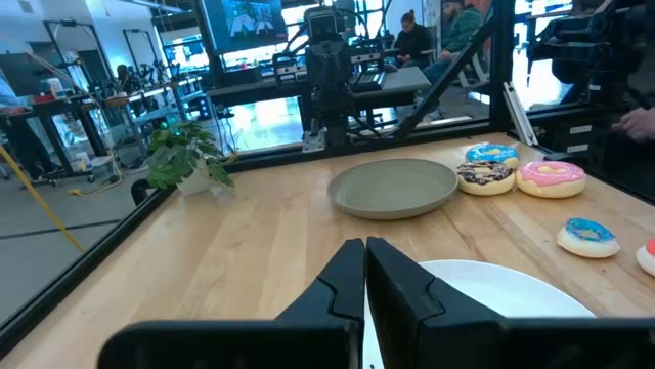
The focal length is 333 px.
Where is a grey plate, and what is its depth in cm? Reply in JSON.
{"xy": [393, 187], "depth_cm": 54.0}
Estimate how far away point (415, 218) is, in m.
0.442
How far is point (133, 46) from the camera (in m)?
3.767
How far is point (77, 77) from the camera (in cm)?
338.6
